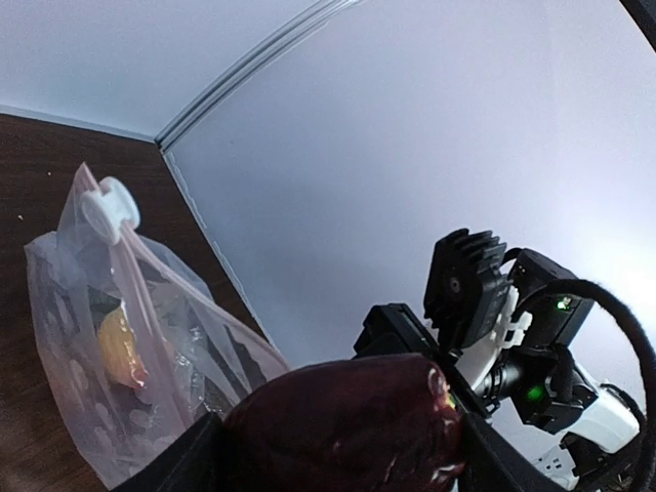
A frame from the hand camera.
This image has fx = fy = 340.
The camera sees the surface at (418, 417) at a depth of 78 millimetres.
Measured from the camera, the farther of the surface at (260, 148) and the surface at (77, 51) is the surface at (260, 148).
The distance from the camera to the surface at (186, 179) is 629 millimetres.
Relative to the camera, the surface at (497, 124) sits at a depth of 510 millimetres.
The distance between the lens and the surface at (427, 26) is 517 millimetres.
